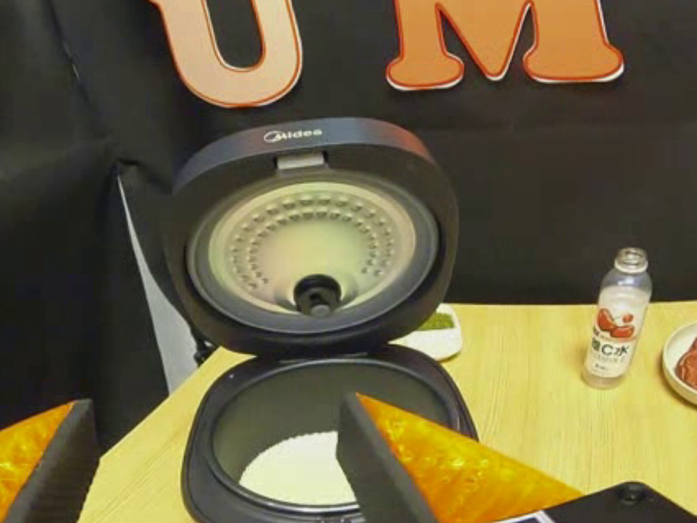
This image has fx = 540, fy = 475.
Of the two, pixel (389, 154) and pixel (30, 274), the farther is pixel (30, 274).
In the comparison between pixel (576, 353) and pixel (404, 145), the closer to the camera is pixel (404, 145).
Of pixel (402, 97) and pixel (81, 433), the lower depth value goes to pixel (81, 433).
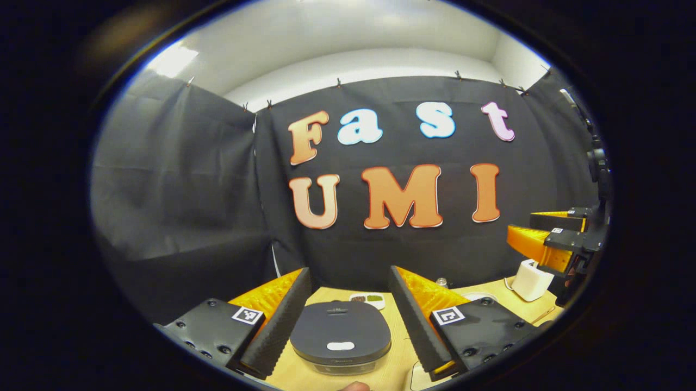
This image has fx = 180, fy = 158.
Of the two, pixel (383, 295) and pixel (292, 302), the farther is pixel (383, 295).
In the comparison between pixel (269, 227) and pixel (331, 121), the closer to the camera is pixel (331, 121).
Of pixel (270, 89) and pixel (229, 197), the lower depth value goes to pixel (229, 197).
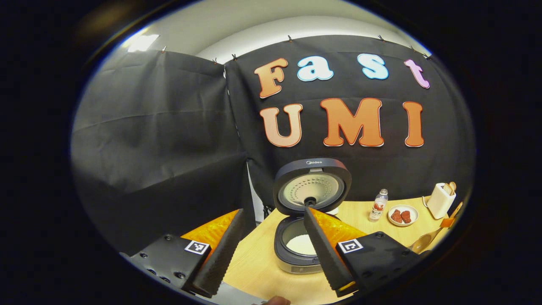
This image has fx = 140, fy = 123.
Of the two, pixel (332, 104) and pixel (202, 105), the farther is pixel (202, 105).
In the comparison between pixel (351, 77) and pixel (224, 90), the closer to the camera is pixel (351, 77).
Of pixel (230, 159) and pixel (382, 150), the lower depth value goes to pixel (382, 150).
